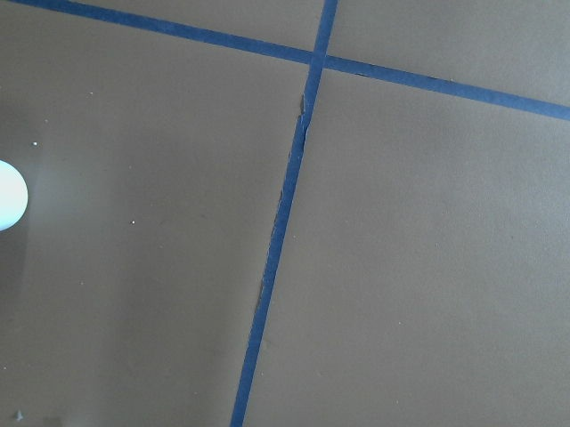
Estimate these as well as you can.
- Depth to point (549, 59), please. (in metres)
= 0.320
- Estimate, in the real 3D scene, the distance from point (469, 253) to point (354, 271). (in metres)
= 0.092
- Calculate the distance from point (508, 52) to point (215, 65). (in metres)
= 0.229
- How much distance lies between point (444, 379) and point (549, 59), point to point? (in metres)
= 0.267
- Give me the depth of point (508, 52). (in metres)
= 0.320
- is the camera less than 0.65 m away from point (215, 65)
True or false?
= True.
